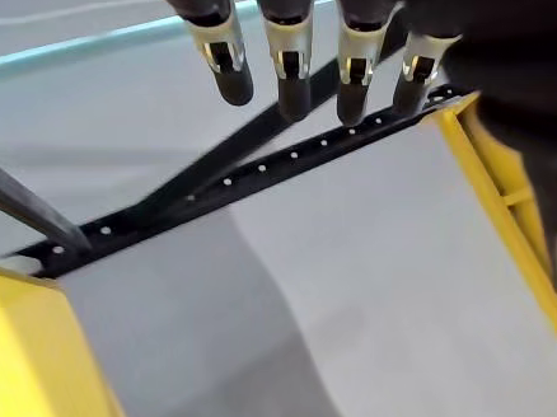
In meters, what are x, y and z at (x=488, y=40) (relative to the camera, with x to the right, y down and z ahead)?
(0.033, -0.027, 0.062)

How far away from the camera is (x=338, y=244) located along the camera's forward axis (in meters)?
0.653

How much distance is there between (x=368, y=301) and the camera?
25.16 inches

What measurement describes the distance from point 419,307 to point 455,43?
65.6 centimetres

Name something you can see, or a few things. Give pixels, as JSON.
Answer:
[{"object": "slanted brace", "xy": [221, 173]}]

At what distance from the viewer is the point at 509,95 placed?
0.067 meters

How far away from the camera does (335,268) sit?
25.23 inches

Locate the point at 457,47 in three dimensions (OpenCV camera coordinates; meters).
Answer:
(0.032, -0.029, 0.070)

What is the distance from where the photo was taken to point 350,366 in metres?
0.604

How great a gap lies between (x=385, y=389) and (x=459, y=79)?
2.073ft

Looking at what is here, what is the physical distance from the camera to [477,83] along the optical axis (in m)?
0.071

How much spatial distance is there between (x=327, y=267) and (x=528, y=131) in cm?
58.0

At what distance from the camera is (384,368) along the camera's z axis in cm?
61.5

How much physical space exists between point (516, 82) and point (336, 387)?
607 mm

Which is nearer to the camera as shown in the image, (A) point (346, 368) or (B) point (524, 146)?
(B) point (524, 146)

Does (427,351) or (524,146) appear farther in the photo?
(427,351)

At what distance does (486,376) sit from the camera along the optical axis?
0.655 m
